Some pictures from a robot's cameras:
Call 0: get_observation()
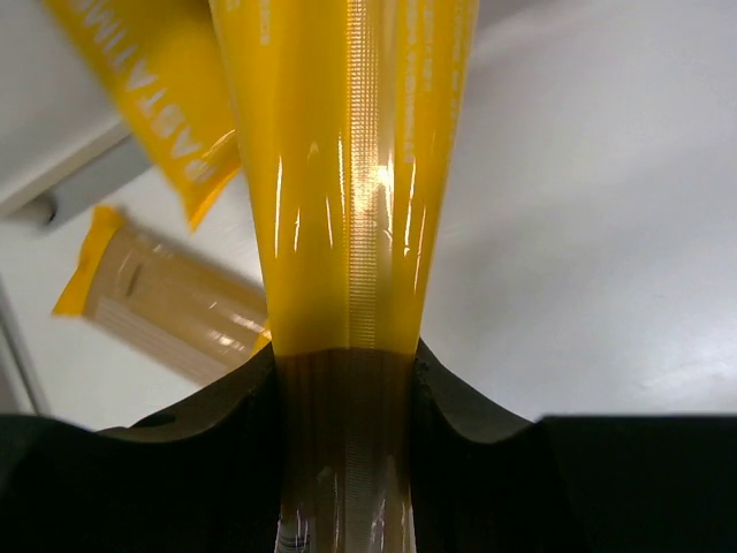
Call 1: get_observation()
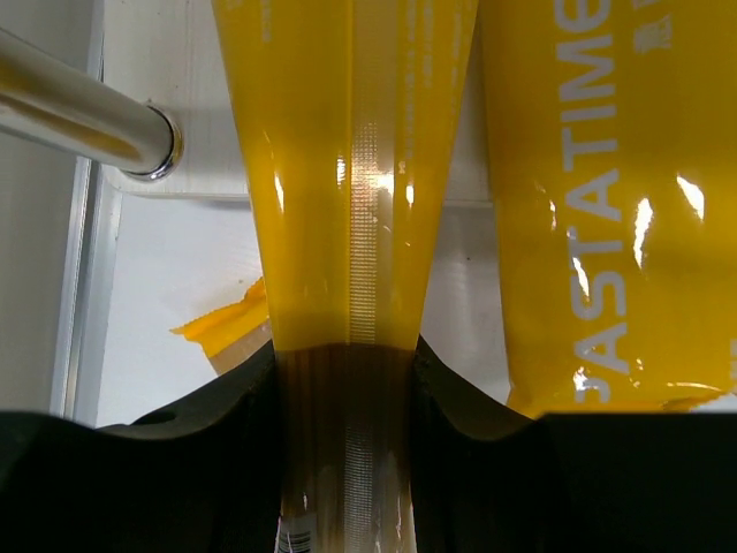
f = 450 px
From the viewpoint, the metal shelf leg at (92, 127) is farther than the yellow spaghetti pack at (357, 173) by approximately 3.2 centimeters.
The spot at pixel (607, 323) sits 13.2 centimeters from the camera.
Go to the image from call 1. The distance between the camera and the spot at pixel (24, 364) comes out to 28.4 centimeters.
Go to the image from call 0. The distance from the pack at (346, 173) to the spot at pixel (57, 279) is 34.6 centimeters.
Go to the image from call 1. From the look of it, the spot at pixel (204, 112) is 17.1 centimeters from the camera.
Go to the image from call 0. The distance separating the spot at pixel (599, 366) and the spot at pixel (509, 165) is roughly 14.8 centimeters.
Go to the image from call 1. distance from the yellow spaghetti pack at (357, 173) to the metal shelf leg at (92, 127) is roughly 8.9 centimeters
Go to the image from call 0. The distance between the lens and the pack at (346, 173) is 10.5 centimeters.
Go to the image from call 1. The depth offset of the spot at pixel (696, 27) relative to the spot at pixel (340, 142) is 2.0 centimeters.
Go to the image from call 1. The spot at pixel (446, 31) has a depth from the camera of 9.8 centimeters.
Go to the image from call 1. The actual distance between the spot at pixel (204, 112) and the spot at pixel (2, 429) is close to 15.9 centimeters.
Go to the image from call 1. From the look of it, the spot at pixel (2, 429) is 3.5 centimeters from the camera.
